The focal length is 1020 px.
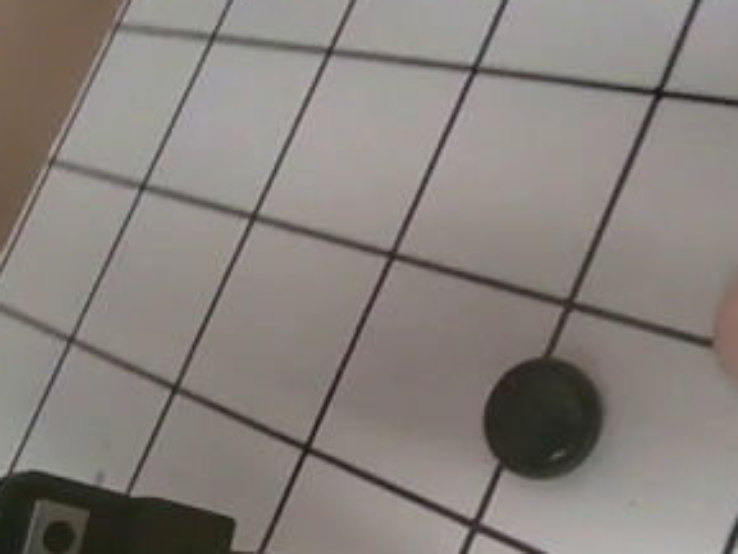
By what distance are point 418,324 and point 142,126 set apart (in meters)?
0.266

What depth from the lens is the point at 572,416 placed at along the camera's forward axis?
15.08 inches

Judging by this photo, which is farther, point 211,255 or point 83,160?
point 83,160

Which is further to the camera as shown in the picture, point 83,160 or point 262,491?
point 83,160

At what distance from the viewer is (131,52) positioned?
677 mm

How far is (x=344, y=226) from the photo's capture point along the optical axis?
1.682 feet

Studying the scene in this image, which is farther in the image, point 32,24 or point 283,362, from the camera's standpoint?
point 32,24

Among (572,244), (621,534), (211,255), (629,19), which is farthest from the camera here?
(211,255)

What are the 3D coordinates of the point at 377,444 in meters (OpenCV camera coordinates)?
(0.004, 0.075, 0.450)

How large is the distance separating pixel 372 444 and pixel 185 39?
317 millimetres

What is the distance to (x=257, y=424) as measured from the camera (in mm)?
497

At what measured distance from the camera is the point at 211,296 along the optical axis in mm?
548

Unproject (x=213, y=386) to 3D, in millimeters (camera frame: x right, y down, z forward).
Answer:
(-79, 56, 521)

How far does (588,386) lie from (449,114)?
6.70 inches

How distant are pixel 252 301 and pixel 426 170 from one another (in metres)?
0.114

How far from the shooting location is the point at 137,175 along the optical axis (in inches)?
24.58

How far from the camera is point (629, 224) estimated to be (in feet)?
1.384

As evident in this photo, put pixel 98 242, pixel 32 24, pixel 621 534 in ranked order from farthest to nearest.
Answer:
1. pixel 32 24
2. pixel 98 242
3. pixel 621 534

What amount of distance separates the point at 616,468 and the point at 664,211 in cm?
10.8

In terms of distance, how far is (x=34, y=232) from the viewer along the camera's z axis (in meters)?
0.664

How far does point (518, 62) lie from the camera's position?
0.489 meters

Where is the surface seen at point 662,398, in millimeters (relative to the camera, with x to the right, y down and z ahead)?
(113, 47, 383)
